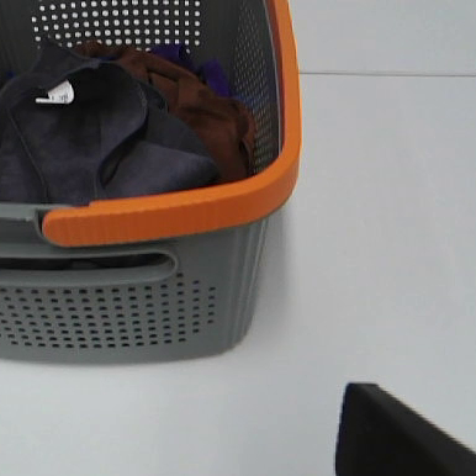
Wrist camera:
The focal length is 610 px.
In end-effector coordinates, the vertical delta from the gripper's pointing axis to the rust-brown cloth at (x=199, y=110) is 1.4 centimeters up.
Depth-wise, along the approach, the rust-brown cloth lies in front of the fingers by 44.1 centimeters.
The approach depth from the fingertips to the dark charcoal-navy soft cloth towel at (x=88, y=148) is about 42.7 centimeters.
